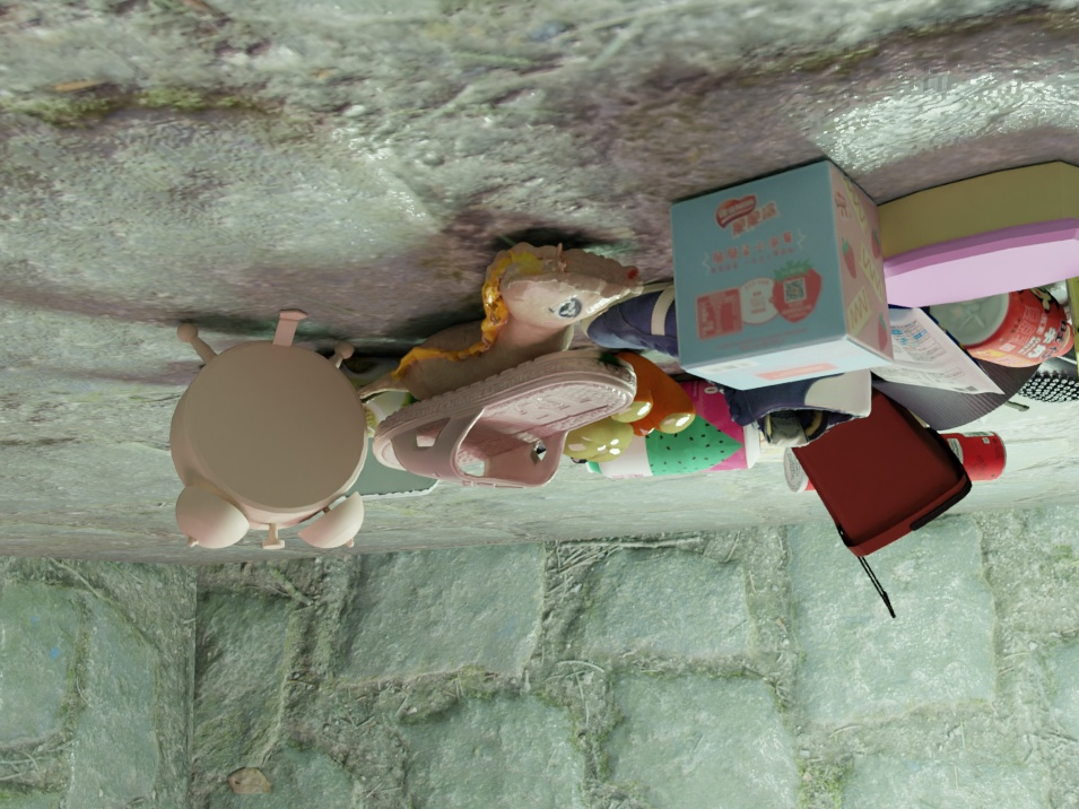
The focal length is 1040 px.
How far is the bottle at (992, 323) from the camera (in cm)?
73.0
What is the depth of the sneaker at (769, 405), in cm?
69.7
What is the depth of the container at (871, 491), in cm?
91.2
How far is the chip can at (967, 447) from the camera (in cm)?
102.6
